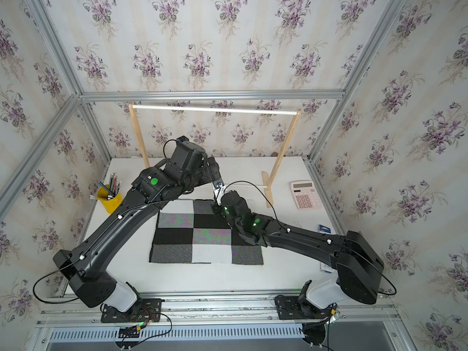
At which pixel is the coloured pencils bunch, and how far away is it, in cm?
(111, 192), 95.7 cm
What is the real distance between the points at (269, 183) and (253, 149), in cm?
28.6
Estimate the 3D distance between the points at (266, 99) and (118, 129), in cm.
77.1
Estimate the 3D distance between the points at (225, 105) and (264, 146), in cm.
35.5
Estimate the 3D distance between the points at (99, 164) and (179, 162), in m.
0.889
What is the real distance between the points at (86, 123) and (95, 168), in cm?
24.0
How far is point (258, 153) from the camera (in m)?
1.264
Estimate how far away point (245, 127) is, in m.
1.142
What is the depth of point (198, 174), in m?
0.572
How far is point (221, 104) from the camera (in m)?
1.042
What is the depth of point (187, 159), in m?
0.469
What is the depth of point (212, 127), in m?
1.134
